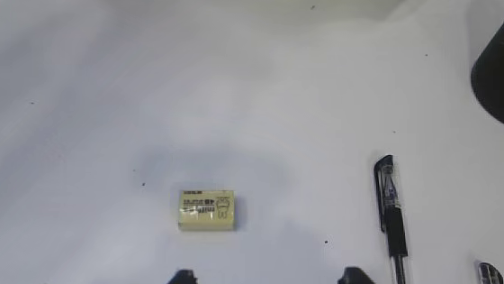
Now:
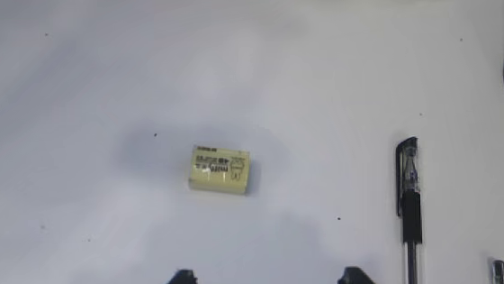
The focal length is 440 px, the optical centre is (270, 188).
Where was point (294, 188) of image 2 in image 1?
[280, 218]
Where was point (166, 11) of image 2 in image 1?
[144, 67]
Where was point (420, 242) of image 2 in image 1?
[406, 254]
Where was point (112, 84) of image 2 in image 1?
[100, 142]
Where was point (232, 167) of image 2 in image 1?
[218, 206]
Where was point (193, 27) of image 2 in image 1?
[170, 78]
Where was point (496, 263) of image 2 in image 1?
[481, 266]
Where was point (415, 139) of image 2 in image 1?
[390, 156]
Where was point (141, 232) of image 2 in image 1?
[139, 277]
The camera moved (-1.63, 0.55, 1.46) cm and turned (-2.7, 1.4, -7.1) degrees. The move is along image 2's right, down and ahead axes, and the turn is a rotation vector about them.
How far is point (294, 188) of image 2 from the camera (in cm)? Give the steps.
Match in image 1: (280, 218)
Lens distortion: small
Without the rotation = (280, 218) rotated by (2.7, -1.4, 7.1) degrees = (267, 198)
Shift in x = 267 − 294 = -27 px
Pixels from centre = 267 − 270 = -3 px
Depth = (focal length × move right − pixels from centre × move ahead) ÷ shift = (440 × (-1.63) − (-3) × 1.46) ÷ (-27) = (-717.2 − (-4.38)) ÷ (-27) = -712.82 ÷ (-27) = 26.4 cm
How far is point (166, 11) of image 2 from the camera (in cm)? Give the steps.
Match in image 1: (144, 67)
Lens distortion: small
Without the rotation = (144, 67) rotated by (2.7, -1.4, 7.1) degrees = (148, 28)
Shift in x = 148 − 166 = -18 px
Pixels from centre = 148 − 270 = -122 px
Depth = (focal length × move right − pixels from centre × move ahead) ÷ shift = (440 × (-1.63) − (-122) × 1.46) ÷ (-18) = (-717.2 − (-178.12)) ÷ (-18) = -539.08 ÷ (-18) = 29.9 cm
